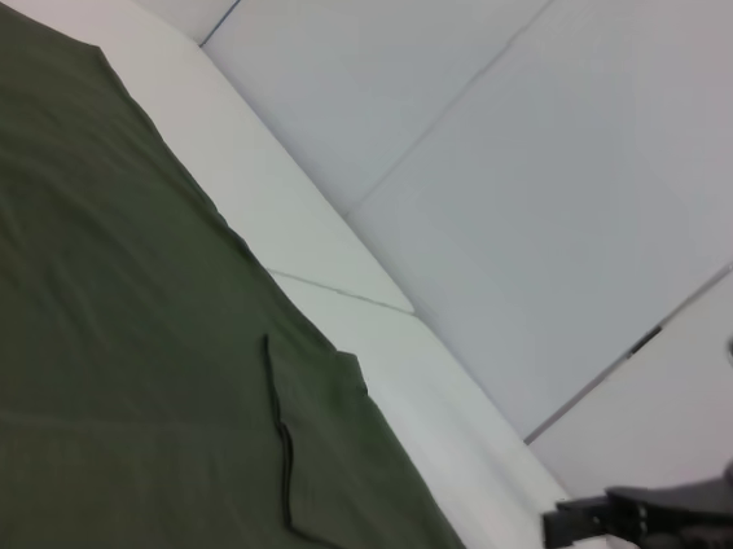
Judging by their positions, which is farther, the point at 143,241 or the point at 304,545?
the point at 143,241

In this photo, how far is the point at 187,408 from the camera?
1.305 feet

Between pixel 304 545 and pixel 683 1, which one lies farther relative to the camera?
pixel 683 1

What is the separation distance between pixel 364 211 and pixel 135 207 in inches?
19.60

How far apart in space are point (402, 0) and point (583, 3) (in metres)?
0.233

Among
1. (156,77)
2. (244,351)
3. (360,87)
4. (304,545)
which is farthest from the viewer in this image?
(360,87)

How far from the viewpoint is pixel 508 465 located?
30.12 inches

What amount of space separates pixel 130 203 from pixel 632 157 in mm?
556

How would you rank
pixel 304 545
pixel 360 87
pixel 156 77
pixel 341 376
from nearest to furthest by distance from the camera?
pixel 304 545 → pixel 341 376 → pixel 156 77 → pixel 360 87

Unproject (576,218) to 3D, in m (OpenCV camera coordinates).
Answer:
(0.232, -0.062, 0.879)

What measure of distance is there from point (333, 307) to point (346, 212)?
1.067 feet

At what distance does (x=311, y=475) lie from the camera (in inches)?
17.41

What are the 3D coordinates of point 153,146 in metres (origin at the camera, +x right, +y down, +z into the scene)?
(-0.177, -0.106, 0.653)

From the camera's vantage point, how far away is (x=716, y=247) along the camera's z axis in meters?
0.809

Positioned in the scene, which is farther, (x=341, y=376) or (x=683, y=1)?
(x=683, y=1)

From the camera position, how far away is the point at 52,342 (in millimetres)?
355

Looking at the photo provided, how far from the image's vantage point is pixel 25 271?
0.383m

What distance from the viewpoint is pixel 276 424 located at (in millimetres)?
457

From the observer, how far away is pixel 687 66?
2.761 feet

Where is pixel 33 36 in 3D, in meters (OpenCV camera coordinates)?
(-0.267, -0.191, 0.634)

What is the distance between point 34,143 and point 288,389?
0.222 meters

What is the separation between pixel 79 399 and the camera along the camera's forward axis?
0.338 m

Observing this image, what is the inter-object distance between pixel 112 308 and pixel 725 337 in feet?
2.035
